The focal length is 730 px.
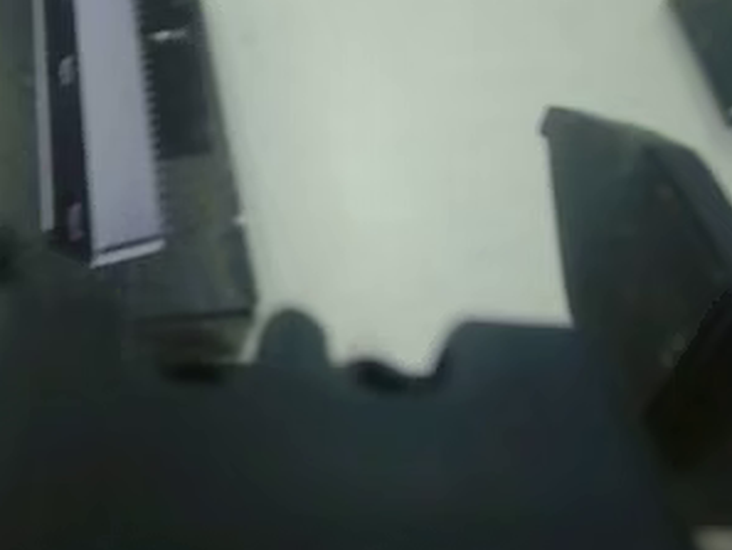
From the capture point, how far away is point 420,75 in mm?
204

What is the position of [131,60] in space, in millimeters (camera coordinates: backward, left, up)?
(-147, 50, 46)

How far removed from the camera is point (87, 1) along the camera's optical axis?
15.0 cm

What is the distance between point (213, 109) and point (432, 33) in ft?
0.30

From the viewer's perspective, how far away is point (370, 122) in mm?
193

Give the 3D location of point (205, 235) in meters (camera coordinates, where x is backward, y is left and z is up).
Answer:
(-0.137, 0.030, 0.007)

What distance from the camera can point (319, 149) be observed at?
18.4 cm

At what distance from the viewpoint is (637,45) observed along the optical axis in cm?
23.0

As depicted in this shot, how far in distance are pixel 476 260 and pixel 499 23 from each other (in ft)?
0.27

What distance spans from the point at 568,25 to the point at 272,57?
3.69 inches

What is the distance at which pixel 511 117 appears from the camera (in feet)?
0.67

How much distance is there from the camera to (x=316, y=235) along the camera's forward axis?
0.17 m

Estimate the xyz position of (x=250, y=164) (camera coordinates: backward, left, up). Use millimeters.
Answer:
(-177, 28, 27)

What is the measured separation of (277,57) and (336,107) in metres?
0.02

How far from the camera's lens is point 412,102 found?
19.9 centimetres

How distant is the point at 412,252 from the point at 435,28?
7.6cm

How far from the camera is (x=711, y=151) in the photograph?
0.22 m
